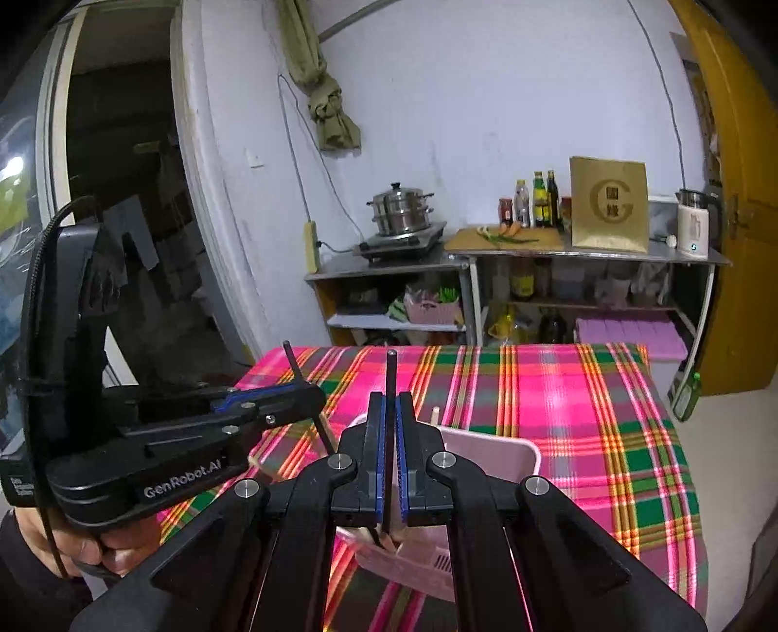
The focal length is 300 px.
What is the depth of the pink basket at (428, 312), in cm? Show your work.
Real span ~ 22.7 cm
Opposite edges: (406, 309), (461, 313)
Span in the image = sqrt((461 - 406)**2 + (313 - 309)**2) = 55 px
Depth = focal length * real span / span in the image = 300 * 22.7 / 55 = 123.8 cm
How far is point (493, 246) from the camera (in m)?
0.980
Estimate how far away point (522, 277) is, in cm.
125.3
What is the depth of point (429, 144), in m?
1.251
